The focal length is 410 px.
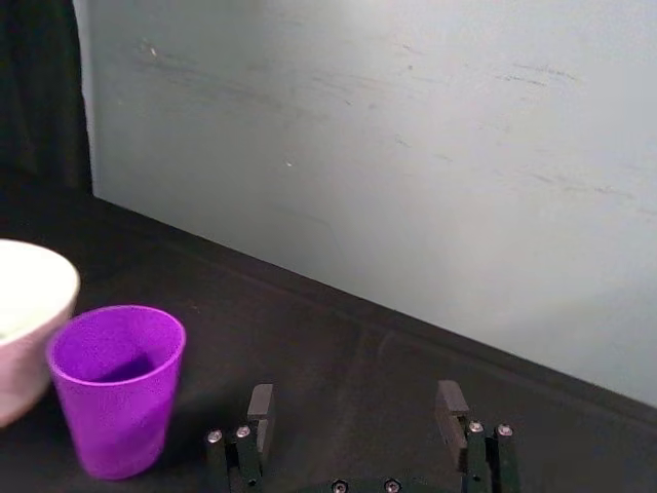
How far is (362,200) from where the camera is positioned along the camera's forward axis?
73.0cm

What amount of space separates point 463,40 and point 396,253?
35.8cm

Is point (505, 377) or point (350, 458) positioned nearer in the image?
point (350, 458)

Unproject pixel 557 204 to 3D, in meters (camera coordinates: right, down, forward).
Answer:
(0.356, -0.066, 0.622)

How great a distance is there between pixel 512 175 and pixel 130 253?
55.3cm

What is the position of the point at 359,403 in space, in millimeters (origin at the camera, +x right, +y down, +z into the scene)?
(25, 124, 322)

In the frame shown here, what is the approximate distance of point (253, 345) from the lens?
1.176 feet

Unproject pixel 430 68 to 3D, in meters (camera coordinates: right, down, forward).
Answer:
(0.158, -0.276, 0.619)

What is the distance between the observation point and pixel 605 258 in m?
0.623

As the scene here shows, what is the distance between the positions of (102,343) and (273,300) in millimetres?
203

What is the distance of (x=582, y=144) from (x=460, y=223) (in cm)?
20.9

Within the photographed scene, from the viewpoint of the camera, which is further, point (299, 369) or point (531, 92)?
point (531, 92)

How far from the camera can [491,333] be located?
73.4 cm

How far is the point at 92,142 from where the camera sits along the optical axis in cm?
89.0

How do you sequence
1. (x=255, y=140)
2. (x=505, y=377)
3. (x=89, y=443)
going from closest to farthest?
1. (x=89, y=443)
2. (x=505, y=377)
3. (x=255, y=140)

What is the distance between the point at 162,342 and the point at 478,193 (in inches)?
21.97

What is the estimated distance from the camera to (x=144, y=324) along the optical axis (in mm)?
241

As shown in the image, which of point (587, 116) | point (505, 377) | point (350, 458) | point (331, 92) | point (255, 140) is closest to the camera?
point (350, 458)

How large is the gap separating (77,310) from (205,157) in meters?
0.517

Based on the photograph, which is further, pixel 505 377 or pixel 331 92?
pixel 331 92

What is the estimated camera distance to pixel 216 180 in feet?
2.697

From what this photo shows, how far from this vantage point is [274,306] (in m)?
0.414

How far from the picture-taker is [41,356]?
23.3cm
